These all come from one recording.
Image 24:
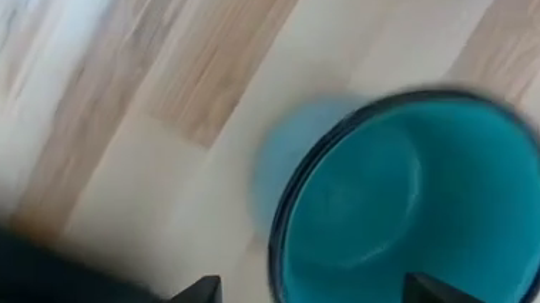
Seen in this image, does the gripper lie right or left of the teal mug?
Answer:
Left
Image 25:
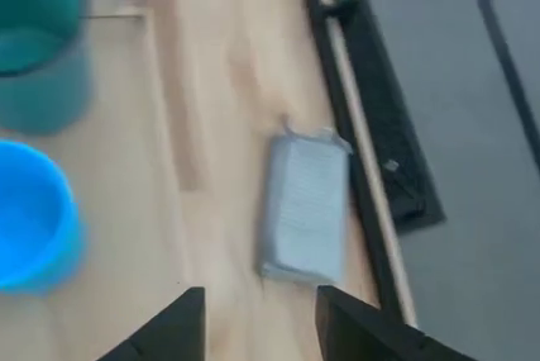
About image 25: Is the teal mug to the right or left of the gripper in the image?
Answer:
Left
